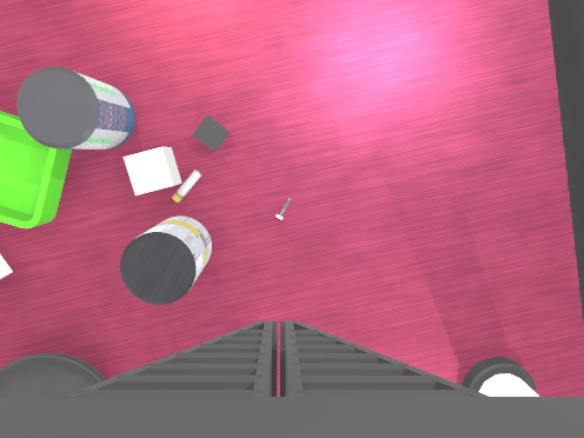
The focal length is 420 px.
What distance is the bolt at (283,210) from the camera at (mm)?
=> 509 millimeters
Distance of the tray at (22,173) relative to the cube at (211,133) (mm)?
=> 232 millimeters
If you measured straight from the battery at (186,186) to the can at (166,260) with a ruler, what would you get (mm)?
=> 118 millimeters
